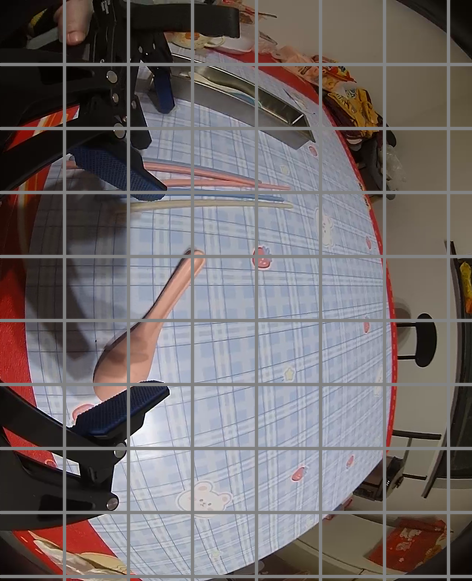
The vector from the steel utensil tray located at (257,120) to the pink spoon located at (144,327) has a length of 32.7 cm.
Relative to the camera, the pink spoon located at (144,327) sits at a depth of 16.1 cm.
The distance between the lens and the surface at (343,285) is 31.9 cm.
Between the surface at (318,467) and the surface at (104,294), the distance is 36.4 cm.
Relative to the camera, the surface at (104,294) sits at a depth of 15.6 cm.
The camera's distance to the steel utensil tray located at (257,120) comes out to 27.1 cm.
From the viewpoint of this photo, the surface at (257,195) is 25.7 cm away.
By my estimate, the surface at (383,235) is 102.5 cm from the camera.
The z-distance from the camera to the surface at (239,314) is 21.6 cm.
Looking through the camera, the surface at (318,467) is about 23.8 cm away.
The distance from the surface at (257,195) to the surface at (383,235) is 114.9 cm.
